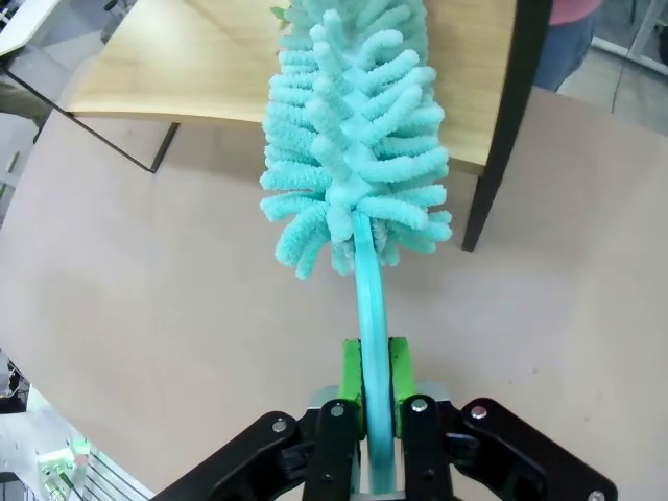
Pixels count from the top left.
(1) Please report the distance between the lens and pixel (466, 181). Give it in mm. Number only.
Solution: 340
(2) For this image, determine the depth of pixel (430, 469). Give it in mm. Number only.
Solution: 83
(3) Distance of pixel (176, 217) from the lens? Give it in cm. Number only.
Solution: 41.6
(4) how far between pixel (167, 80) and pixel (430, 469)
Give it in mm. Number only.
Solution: 307
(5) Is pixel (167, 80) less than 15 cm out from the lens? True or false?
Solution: False.
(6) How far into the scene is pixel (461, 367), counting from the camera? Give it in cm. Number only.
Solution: 30.5
